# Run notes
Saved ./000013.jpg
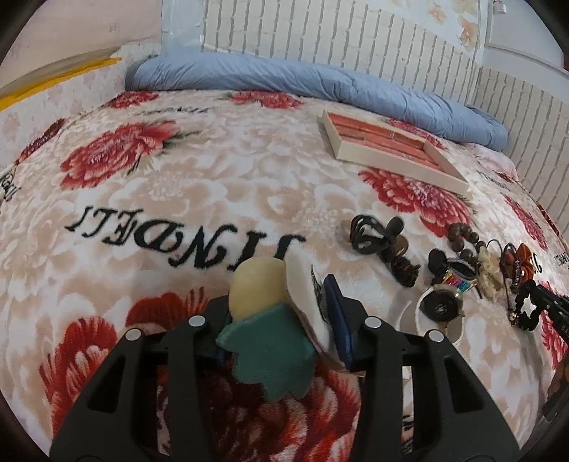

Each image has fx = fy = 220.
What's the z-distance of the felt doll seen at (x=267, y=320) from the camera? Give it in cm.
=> 7.8 cm
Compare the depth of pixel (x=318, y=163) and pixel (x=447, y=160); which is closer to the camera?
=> pixel (x=318, y=163)
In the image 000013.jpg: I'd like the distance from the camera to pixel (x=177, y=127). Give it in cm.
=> 37.8 cm
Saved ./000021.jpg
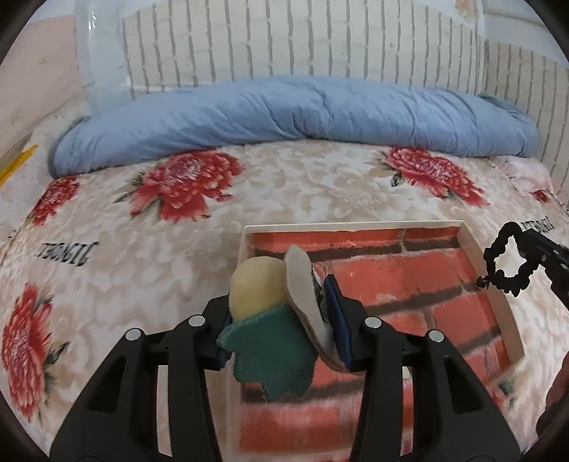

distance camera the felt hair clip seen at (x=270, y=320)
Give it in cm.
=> 7.6 cm
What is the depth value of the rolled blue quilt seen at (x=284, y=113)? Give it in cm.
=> 47.6 cm
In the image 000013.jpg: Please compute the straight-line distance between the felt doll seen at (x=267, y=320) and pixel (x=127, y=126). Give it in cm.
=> 55.2 cm
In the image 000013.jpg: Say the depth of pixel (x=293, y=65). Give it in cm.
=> 70.9 cm
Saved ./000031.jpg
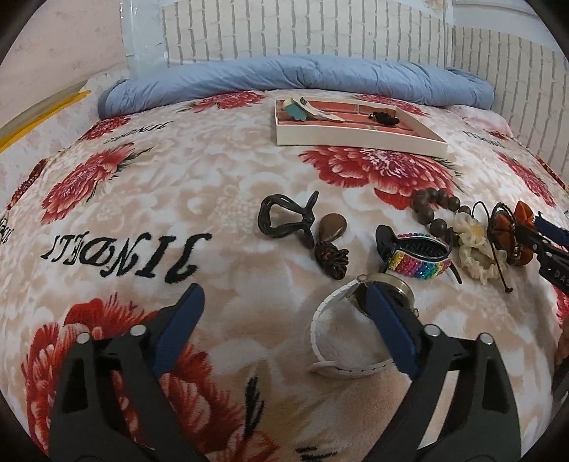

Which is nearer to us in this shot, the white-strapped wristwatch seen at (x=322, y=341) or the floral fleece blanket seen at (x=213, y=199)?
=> the white-strapped wristwatch
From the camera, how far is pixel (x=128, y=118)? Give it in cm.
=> 69.1 cm
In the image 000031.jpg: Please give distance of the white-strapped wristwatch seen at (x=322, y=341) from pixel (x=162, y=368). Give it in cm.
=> 9.7 cm
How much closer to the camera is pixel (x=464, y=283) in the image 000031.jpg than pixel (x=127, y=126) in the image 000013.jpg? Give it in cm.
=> 24.5 cm
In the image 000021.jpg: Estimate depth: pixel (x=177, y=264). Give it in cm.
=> 25.8 cm
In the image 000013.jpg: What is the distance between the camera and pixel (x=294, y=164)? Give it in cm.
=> 31.3 cm
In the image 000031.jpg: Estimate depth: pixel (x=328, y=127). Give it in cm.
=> 30.3 cm
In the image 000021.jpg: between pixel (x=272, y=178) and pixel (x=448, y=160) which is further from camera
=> pixel (x=448, y=160)
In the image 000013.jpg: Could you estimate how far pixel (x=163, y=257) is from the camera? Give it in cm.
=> 16.6 cm
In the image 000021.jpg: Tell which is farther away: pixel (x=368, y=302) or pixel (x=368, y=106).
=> pixel (x=368, y=106)
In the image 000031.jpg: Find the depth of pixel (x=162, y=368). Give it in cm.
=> 5.8 cm
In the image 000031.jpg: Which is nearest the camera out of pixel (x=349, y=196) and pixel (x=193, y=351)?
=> pixel (x=193, y=351)
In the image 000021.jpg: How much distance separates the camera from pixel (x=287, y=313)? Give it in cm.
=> 8.0 cm
